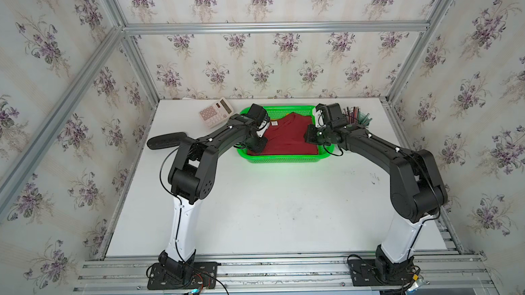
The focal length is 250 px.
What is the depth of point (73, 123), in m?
0.75
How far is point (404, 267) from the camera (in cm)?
65.9
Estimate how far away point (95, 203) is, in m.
0.83
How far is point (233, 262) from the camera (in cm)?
78.4
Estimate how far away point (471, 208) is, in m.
0.81
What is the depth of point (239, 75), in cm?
117.0
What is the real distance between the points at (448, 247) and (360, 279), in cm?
33.9
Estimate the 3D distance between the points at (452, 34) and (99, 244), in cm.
143.3
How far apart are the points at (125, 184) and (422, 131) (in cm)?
126.3
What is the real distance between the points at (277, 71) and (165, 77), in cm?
53.5
